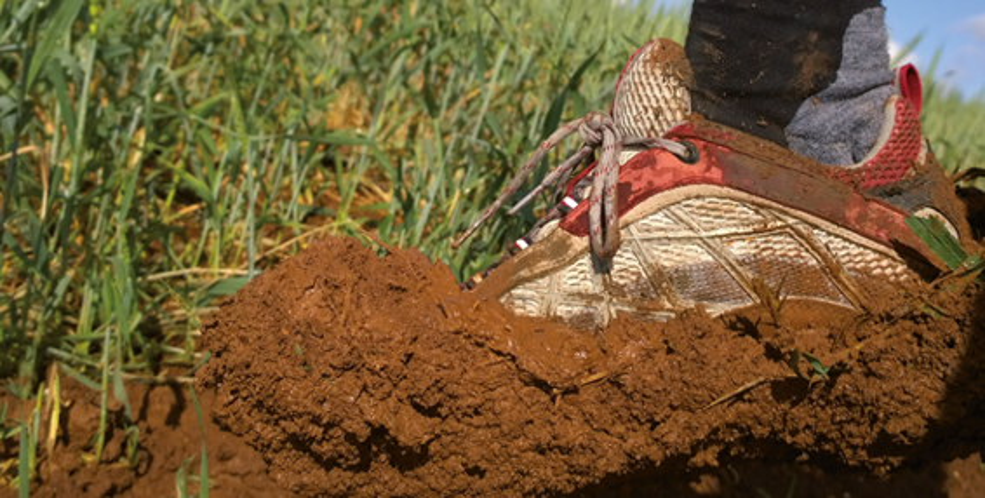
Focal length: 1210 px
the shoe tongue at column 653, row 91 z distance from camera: 49.7 cm
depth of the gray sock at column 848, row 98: 49.9 cm
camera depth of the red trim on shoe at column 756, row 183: 47.5 cm
